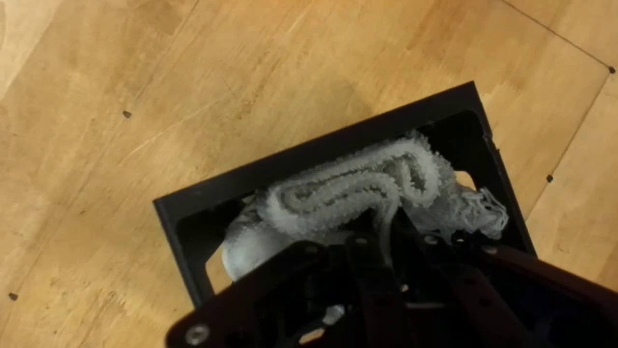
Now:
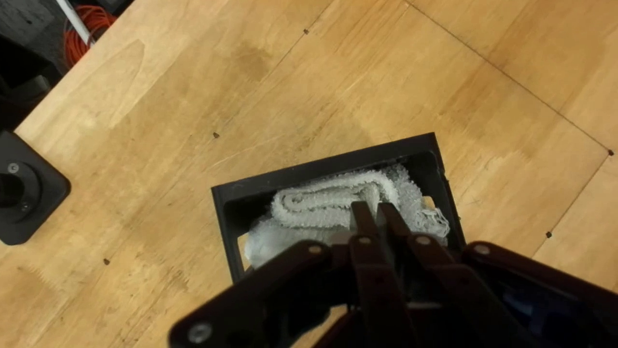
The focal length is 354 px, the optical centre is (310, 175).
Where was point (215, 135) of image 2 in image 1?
[126, 114]
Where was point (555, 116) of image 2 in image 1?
[545, 34]
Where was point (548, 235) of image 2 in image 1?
[549, 179]
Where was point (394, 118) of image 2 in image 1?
[352, 62]
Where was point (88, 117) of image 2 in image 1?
out of view
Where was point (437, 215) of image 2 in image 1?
moved
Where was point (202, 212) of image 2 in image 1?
[126, 216]
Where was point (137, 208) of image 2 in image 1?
[40, 223]
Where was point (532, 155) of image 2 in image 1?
[523, 86]
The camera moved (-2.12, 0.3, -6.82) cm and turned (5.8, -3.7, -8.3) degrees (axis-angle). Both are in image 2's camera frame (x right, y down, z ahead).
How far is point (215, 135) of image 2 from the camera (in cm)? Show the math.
In image 1: (126, 114)
Lens distortion: small
Without the rotation = (126, 114) rotated by (-5.8, 3.7, 8.3) degrees = (164, 128)
Parallax in x = 164 - 215 = -51 px
Pixels from centre = 164 - 310 = -146 px
Depth = (focal length * move right - pixels from centre * move ahead) / parallax = (354 * (-2.12) - (-146) * (-6.82)) / (-51) = (-750.48 - 995.72) / (-51) = -1746.2 / (-51) = 34.2 cm
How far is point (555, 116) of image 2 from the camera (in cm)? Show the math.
In image 1: (545, 34)
Lens distortion: small
Without the rotation = (545, 34) rotated by (-5.8, 3.7, 8.3) degrees = (588, 105)
Parallax in x = 588 - 555 = 33 px
Pixels from centre = 588 - 310 = 278 px
Depth = (focal length * move right - pixels from centre * move ahead) / parallax = (354 * (-2.12) - 278 * (-6.82)) / 33 = (-750.48 - (-1895.96)) / 33 = 1145.48 / 33 = 34.7 cm
